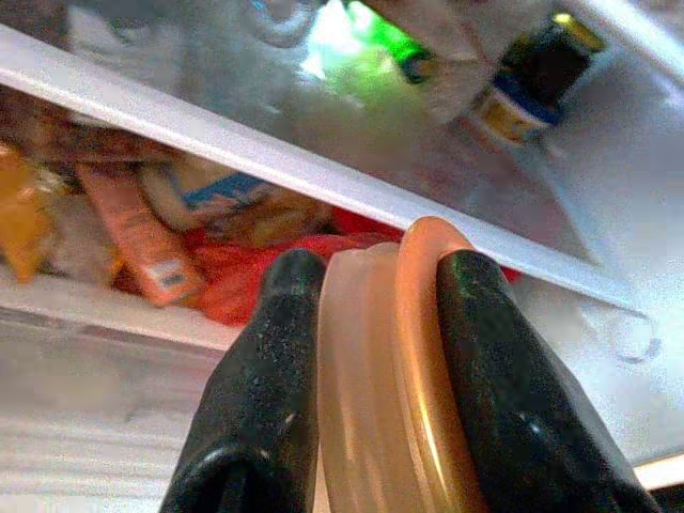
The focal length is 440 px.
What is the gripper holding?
Orange and whitish rounded pieces, pressed together
Where along the depth axis is the spot at pixel 144,56, counting from the camera (cm)? Answer in JSON.
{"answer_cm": 30.8}
Is the spot at pixel 156,15 or is the spot at pixel 613,24 the farther one from the camera? Answer in JSON.
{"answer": "spot at pixel 156,15"}
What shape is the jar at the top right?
Cylindrical
Tell me whether the spot at pixel 469,247 is closer to the camera than the orange lid at 401,374. Answer in JSON.
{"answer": false}
Depth to the spot at pixel 353,258, please. (Unit: cm) Answer in JSON.
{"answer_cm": 10.1}
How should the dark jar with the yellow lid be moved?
Keep it upright and grip its sides
